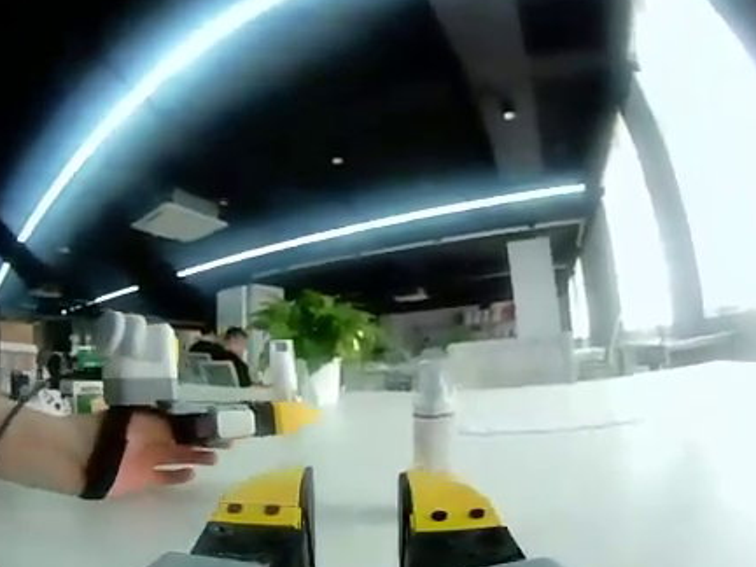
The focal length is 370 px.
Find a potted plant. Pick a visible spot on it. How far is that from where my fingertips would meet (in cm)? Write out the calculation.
Where the fingertips would meet: at (401, 447), depth ≈ 12.8 cm
Potted plant: at (328, 331), depth ≈ 95.6 cm
Ahead = object depth - fingertip depth = 95.6 - 12.8 = 82.8 cm
Right of the fingertips ≈ -12.0 cm
Down from the fingertips ≈ 3.7 cm
Total distance = √(ahead² + right² + down²) = √(82.8² + (-12.0)² + 3.7²) = 83.7 cm
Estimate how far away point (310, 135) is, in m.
2.97
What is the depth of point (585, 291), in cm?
500.3
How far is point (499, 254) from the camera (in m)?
5.74
